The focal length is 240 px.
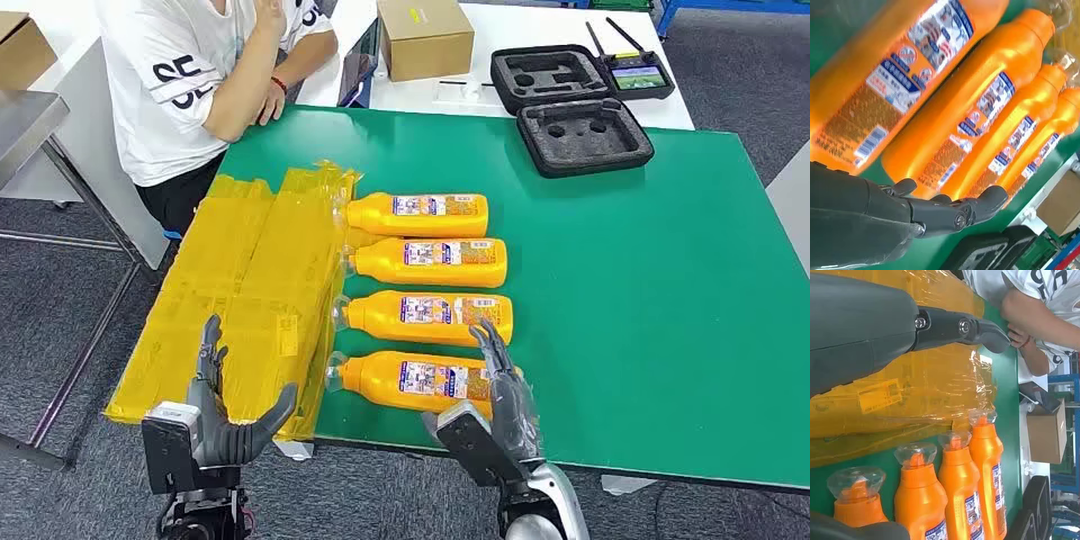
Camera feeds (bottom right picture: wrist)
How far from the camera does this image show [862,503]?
267 mm

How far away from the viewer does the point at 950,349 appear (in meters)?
0.485

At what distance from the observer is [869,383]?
32.5 cm

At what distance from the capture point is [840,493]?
0.862ft

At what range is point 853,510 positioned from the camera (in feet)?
0.864

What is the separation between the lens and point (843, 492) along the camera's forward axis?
262 mm
